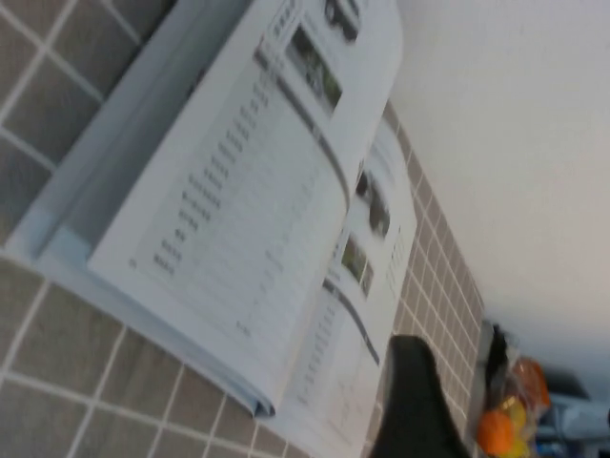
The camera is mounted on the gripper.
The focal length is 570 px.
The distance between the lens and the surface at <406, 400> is 0.086 m.
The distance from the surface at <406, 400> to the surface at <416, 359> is 0.014 m.
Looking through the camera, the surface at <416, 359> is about 0.099 m away.
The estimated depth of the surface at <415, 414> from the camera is 0.082 m.
